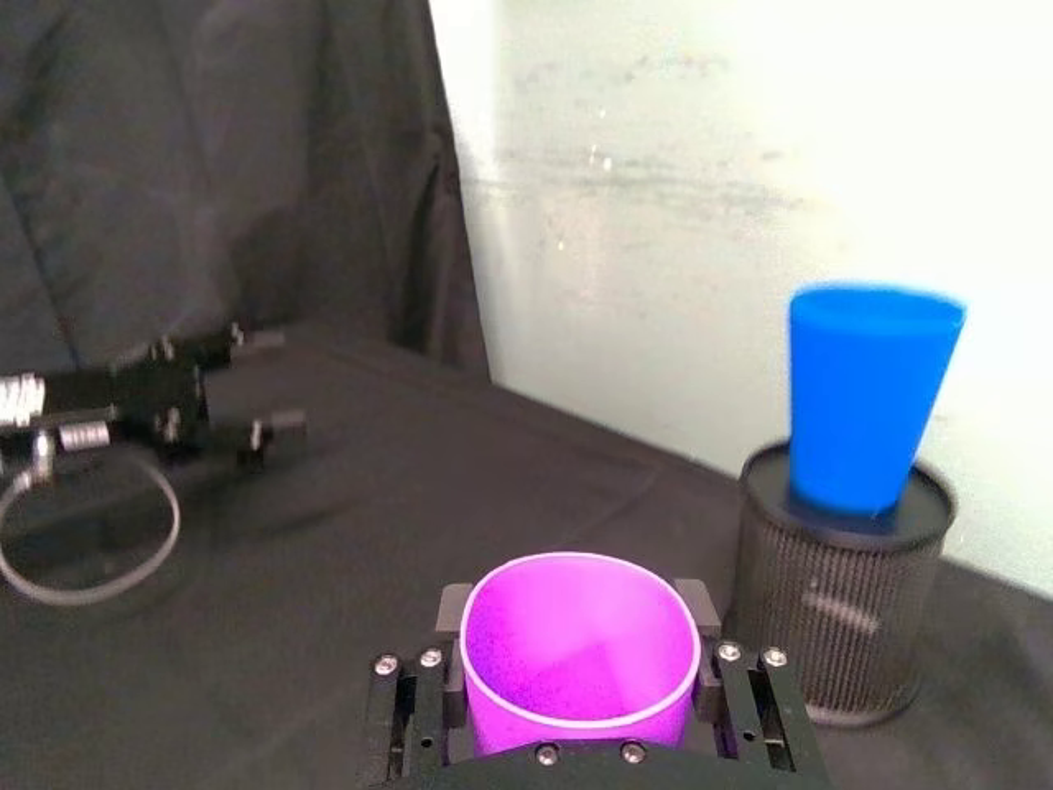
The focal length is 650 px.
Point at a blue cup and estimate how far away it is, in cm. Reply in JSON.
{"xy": [872, 346], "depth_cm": 22.7}
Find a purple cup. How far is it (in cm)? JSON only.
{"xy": [579, 642], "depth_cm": 16.6}
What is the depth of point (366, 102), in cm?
83.3
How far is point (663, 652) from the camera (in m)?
0.15
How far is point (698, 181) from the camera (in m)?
0.74
